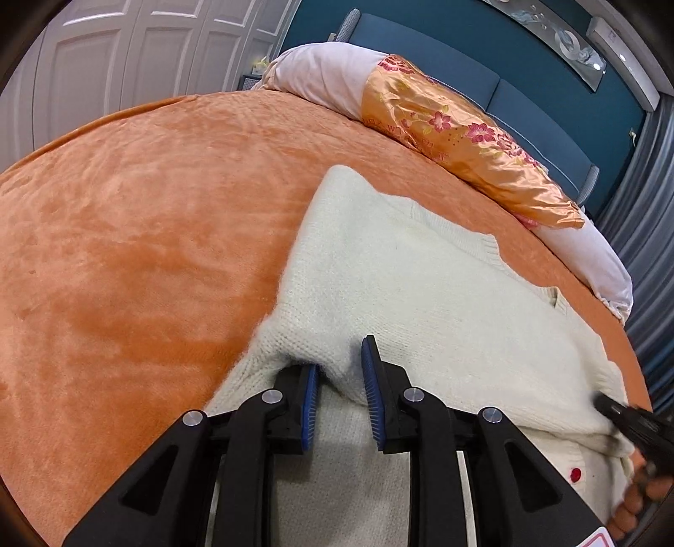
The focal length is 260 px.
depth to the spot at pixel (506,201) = 0.61 m
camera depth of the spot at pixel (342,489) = 0.08 m
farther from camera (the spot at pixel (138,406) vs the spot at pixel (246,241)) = The spot at pixel (246,241)
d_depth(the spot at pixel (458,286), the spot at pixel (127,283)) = 0.08 m
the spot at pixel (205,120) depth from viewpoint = 0.28 m
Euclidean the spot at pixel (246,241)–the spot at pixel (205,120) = 0.28 m
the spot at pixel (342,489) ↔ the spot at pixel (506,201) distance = 0.78 m
